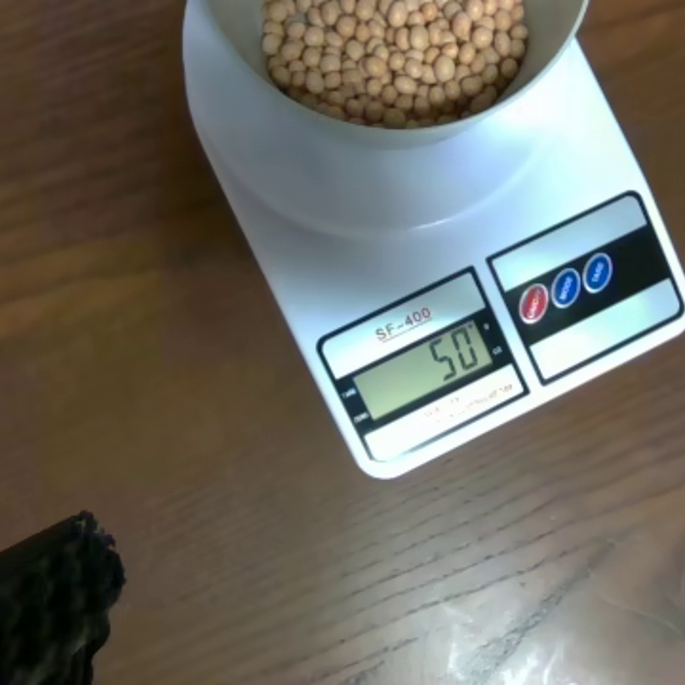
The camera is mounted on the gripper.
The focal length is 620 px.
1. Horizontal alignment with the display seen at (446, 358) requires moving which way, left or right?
The display seen at (446, 358)? right.
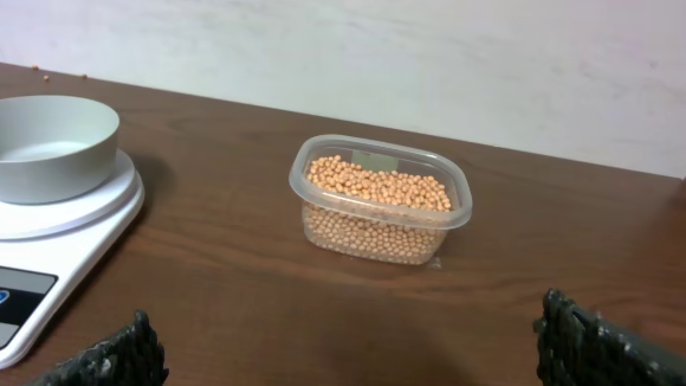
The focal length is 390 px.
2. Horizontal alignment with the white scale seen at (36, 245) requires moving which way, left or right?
The white scale seen at (36, 245)? left.
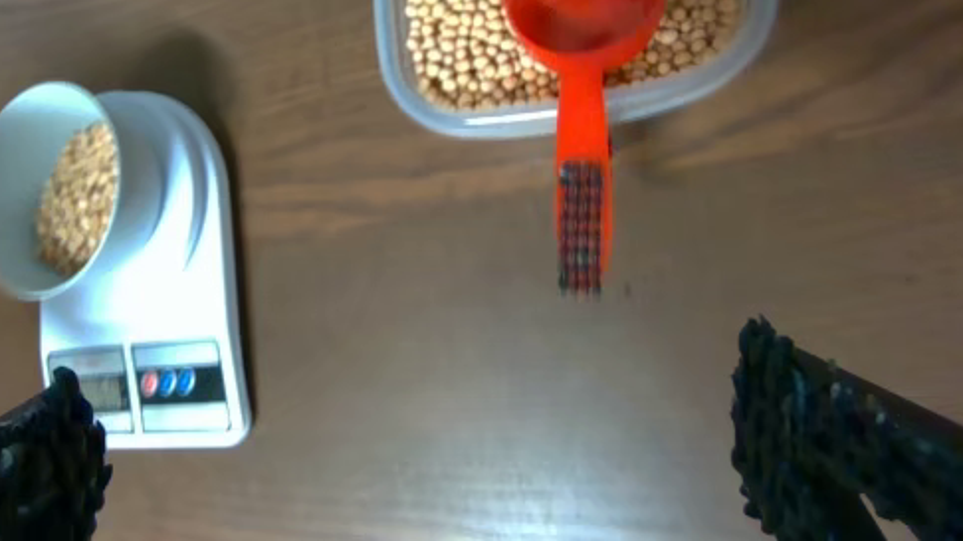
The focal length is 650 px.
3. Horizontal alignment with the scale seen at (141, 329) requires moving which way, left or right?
The scale seen at (141, 329)? left.
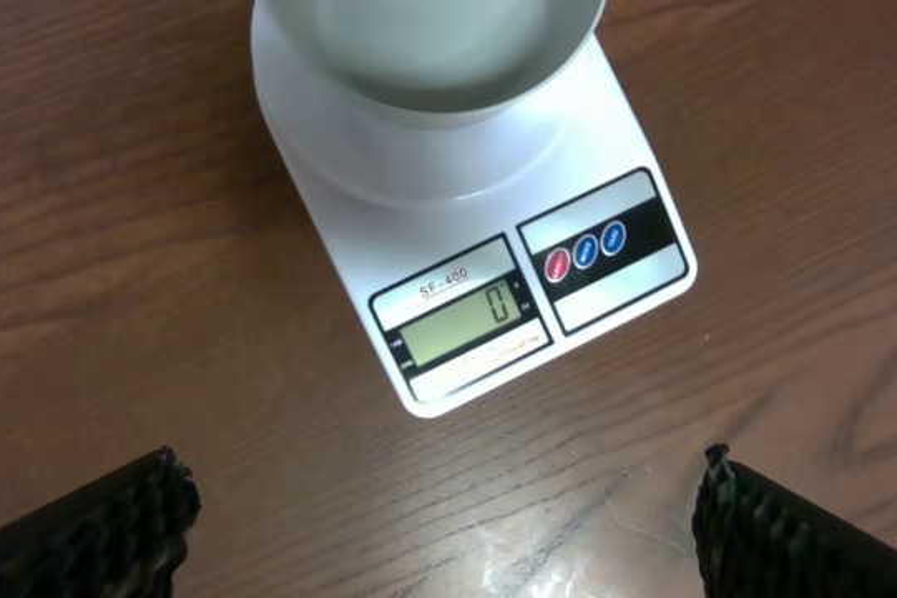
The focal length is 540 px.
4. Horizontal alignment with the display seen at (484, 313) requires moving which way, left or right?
The display seen at (484, 313)? right.
